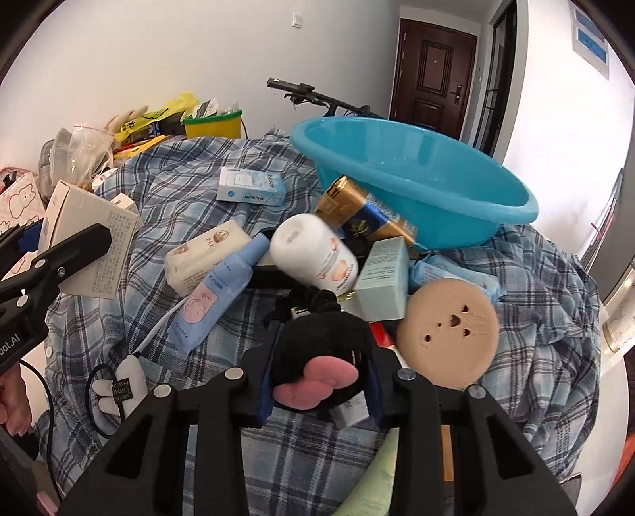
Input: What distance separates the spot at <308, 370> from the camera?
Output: 3.0in
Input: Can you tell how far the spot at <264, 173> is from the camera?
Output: 12.9in
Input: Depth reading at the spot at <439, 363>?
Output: 5.4in
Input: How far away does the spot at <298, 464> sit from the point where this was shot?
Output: 4.3in
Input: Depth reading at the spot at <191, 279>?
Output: 6.7in
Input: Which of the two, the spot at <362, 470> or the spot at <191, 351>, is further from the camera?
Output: The spot at <191, 351>
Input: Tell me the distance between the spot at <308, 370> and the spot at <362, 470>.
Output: 3.9in
